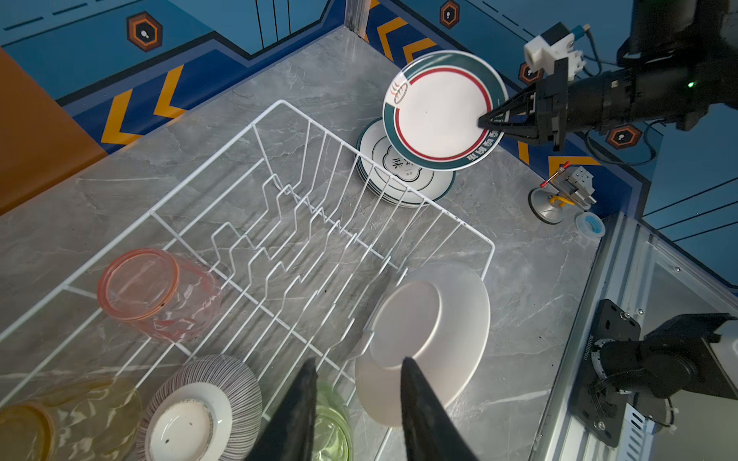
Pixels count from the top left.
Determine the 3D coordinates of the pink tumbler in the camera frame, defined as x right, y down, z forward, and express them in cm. (-18.0, 5.5, 23.1)
